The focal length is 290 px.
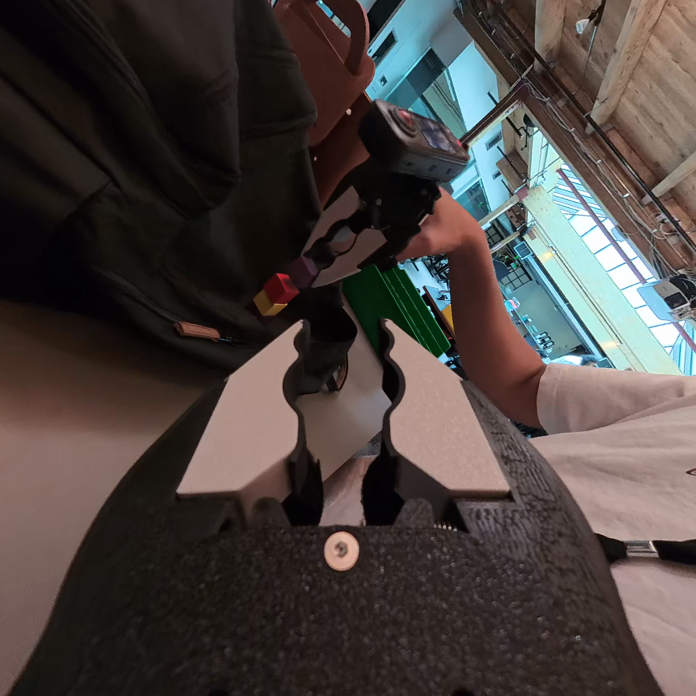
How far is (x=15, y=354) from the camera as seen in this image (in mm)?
211

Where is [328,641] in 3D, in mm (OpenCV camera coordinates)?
(-3, 41, 40)

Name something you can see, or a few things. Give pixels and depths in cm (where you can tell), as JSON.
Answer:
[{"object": "yellow cube", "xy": [268, 304], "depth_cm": 34.4}, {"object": "green bin", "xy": [395, 312]}, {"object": "dark bag", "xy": [150, 169], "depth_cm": 20.1}, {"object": "purple cube", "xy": [303, 272], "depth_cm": 32.2}]

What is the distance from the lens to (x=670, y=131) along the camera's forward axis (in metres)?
3.217

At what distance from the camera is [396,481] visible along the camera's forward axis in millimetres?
74

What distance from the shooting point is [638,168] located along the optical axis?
3926 millimetres

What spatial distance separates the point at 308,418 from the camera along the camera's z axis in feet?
1.293

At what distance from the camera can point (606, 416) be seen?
1.170 ft

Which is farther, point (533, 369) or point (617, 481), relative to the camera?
point (533, 369)

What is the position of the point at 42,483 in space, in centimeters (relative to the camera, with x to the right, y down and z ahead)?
(-19.9, 8.8, 19.0)

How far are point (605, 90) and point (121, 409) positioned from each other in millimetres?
5270

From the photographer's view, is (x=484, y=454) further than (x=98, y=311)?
No

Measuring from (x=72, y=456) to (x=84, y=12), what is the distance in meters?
0.262

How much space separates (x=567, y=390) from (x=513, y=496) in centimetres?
41.4

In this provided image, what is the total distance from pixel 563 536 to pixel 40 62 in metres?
0.296

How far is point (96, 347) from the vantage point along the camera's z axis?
0.824 ft

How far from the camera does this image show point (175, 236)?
0.804 feet

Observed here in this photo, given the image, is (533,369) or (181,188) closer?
(181,188)
